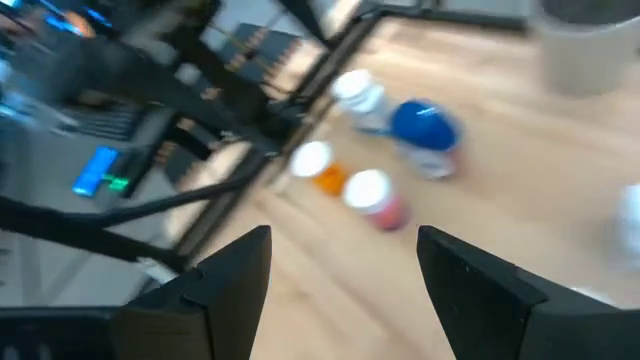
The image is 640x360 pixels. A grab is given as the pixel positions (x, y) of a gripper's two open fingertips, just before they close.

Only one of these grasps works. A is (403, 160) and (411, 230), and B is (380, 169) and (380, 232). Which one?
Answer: B

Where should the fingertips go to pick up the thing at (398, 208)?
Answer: [[352, 221], [399, 179]]

